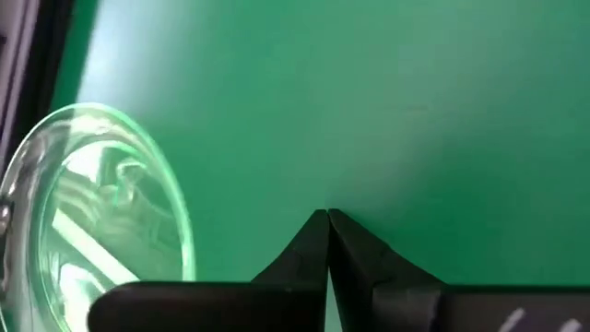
How far is the small translucent green plate at pixel (92, 207) from me, looking through this camera?

15.9 centimeters

Estimate the camera's range to point (298, 192).

11.4 centimeters

Is point (497, 180) nearer the camera than point (70, 41), or is it the reverse?

point (497, 180)

Is it point (369, 263) or point (127, 279) that's farther from the camera?

point (127, 279)

Depth reading at point (560, 44)?

8.4 centimeters

Estimate depth: point (571, 42).

8.3 centimeters

